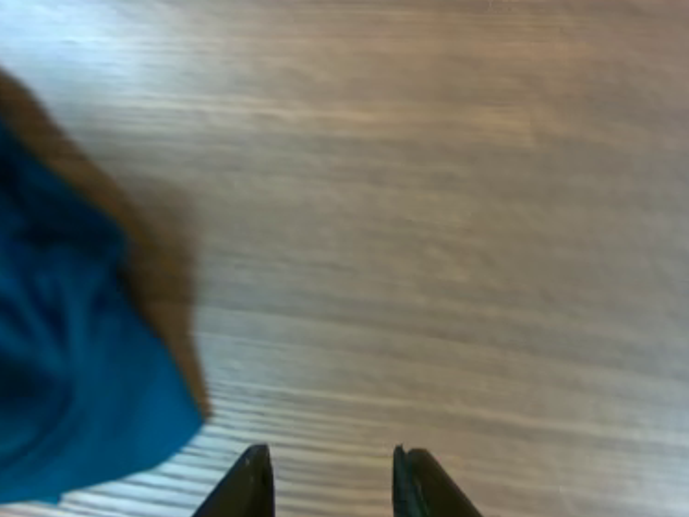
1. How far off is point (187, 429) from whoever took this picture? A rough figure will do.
In camera coordinates, point (187, 429) has a depth of 30 centimeters.
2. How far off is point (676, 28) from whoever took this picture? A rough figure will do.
In camera coordinates, point (676, 28) has a depth of 22 centimeters.
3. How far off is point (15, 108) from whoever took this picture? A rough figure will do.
In camera coordinates, point (15, 108) has a depth of 28 centimeters.
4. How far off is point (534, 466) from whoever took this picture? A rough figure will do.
In camera coordinates, point (534, 466) has a depth of 27 centimeters.
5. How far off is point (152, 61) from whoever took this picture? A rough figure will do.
In camera coordinates, point (152, 61) has a depth of 26 centimeters.
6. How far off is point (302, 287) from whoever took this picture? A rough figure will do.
In camera coordinates, point (302, 287) has a depth of 27 centimeters.
